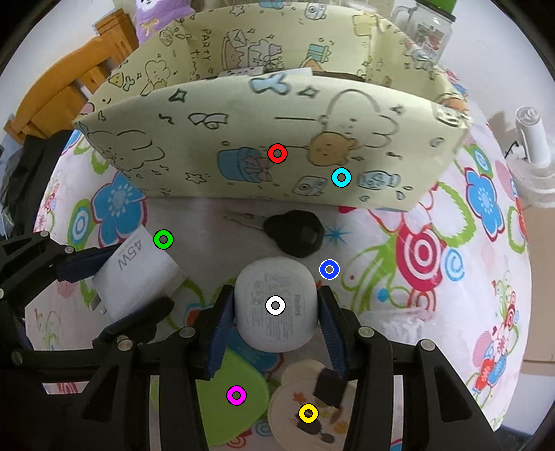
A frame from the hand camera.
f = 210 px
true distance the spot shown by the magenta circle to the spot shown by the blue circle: 0.104m
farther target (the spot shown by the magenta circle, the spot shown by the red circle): the spot shown by the magenta circle
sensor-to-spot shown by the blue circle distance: 0.135m
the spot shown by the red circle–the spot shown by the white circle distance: 0.072m
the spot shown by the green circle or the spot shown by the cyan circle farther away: the spot shown by the green circle
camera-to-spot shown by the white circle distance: 0.103m
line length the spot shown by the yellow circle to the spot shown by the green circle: 0.153m
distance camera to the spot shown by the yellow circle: 0.092m
